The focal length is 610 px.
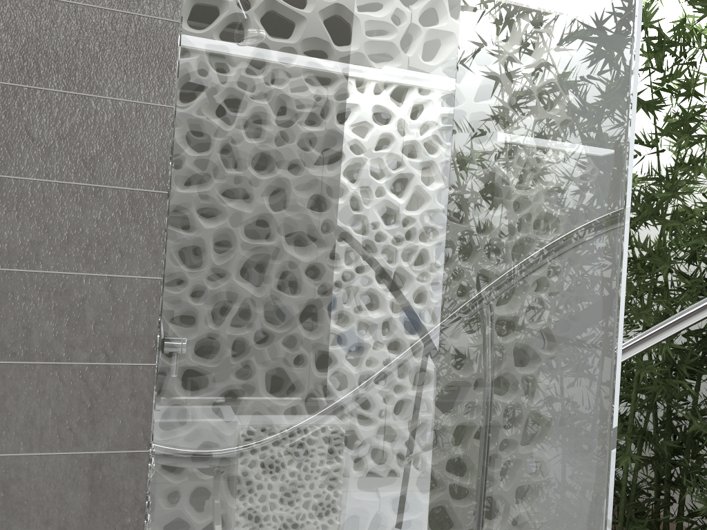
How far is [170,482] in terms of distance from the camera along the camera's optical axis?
955 mm

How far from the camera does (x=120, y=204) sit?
0.93 metres

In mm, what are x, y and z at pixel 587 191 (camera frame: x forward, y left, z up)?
(1195, -456, 143)

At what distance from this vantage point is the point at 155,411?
0.95 m

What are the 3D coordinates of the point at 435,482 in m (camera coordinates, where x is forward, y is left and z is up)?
(1.10, -0.15, -0.39)

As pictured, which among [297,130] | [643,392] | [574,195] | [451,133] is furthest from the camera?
[643,392]

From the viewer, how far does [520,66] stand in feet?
3.76

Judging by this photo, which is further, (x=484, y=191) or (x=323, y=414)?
(x=484, y=191)

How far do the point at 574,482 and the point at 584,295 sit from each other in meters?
0.36

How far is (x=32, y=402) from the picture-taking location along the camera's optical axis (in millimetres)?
892

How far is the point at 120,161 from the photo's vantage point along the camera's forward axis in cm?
93

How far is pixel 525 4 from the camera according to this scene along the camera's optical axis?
3.76ft

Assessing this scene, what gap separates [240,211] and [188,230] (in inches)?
3.4

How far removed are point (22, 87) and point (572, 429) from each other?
111cm

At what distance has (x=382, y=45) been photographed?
1060 millimetres

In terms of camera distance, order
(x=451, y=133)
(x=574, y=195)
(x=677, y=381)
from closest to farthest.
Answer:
(x=451, y=133) < (x=574, y=195) < (x=677, y=381)

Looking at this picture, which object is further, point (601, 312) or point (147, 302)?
point (601, 312)

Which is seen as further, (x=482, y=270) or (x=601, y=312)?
(x=601, y=312)

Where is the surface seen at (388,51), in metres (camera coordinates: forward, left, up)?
(1.06, -0.06, 0.37)

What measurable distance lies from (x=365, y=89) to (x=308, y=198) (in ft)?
0.71

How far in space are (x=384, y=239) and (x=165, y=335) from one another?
396mm

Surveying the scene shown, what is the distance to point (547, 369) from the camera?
1.17 meters

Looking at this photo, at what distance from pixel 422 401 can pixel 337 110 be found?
1.74 ft
